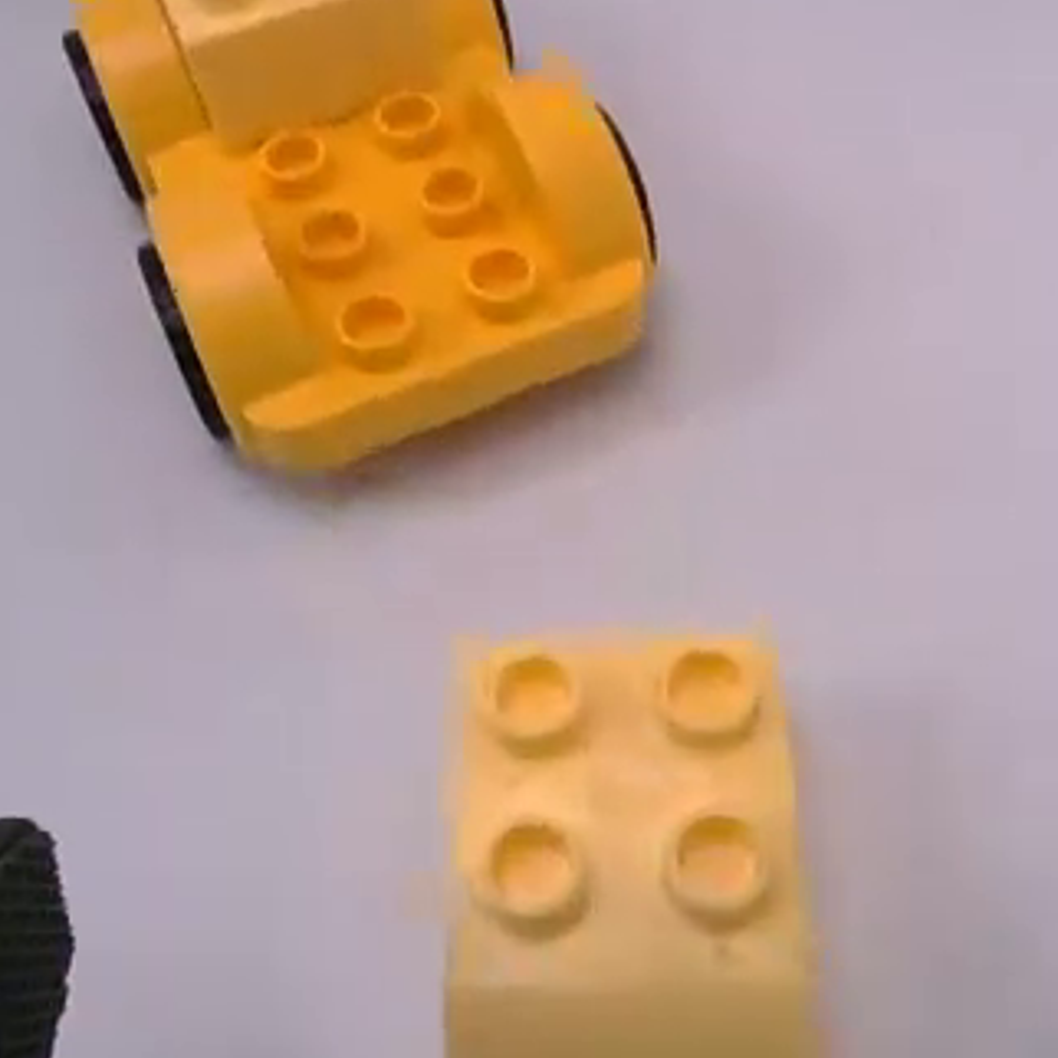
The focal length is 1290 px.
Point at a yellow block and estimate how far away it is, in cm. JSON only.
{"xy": [409, 264], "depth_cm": 16.0}
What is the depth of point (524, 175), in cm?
15.9
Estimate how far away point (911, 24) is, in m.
0.219
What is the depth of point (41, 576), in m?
0.162
